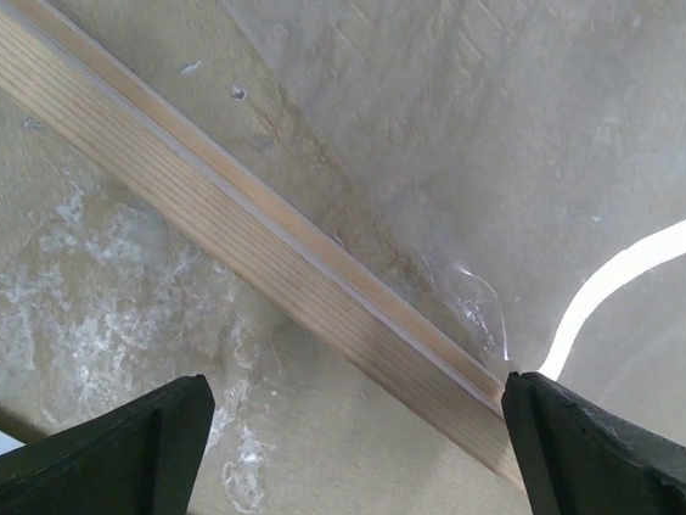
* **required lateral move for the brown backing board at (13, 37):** left
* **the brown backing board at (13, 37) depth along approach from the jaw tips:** 1.4 inches
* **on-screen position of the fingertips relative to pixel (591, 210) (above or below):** below
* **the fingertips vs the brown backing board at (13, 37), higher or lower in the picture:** lower
